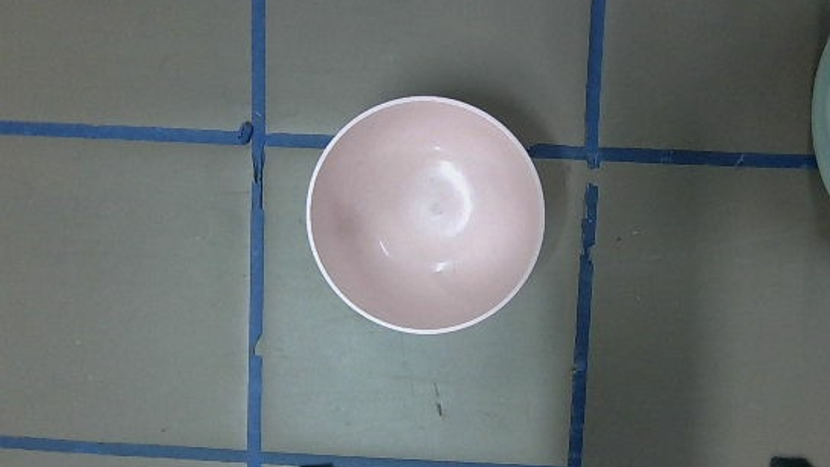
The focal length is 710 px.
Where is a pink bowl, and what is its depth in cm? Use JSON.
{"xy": [424, 220], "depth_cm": 50.3}
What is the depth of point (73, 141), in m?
0.510
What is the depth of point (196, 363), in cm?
52.6
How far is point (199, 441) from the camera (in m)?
0.532
